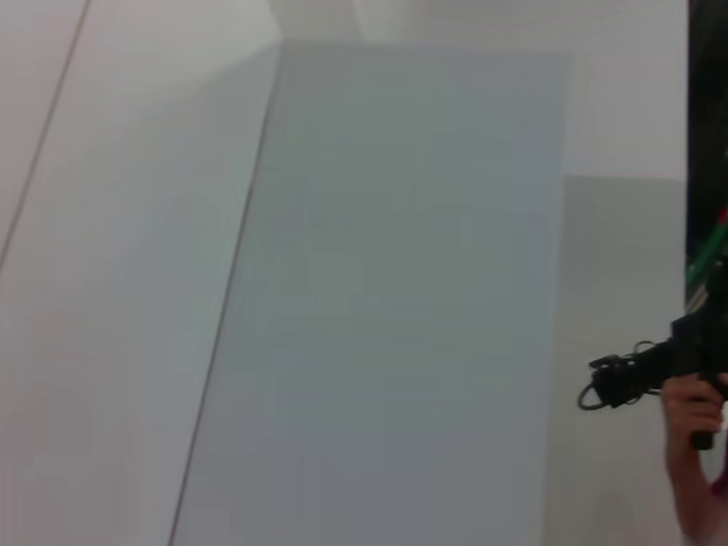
[INFO] farther item, the surface at 303,98 vs the surface at 655,116: surface at 655,116
[INFO] farther from viewpoint the surface at 357,63 vs the surface at 43,340: surface at 357,63
[INFO] the surface at 663,89 distance from viewpoint (inches): 89
[INFO] straight-line distance the surface at 406,134 to the surface at 663,89 (inches): 60
[INFO] depth reading for the surface at 593,176 (inches): 86
[INFO] the surface at 406,134 depth (from camera) (inches): 40
[INFO] 3D distance between the surface at 593,176 and the surface at 43,340 (inches): 73
